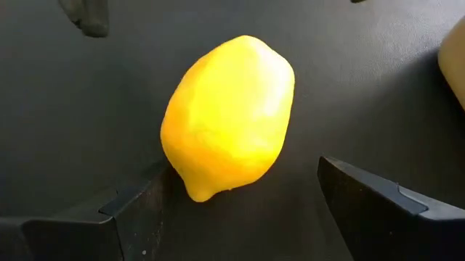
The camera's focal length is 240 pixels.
Query: What's the left-right and up-down distance between where the gripper is pointing and the yellow fruit at <227, 119>?
1) 12mm left; 32mm down 2) 12mm left; 32mm up
Result: 2
Query: Compute the depth of the yellow fruit at <227, 119> in camera coordinates.
1) 38mm 2) 159mm 3) 78mm 4) 326mm
Result: 3
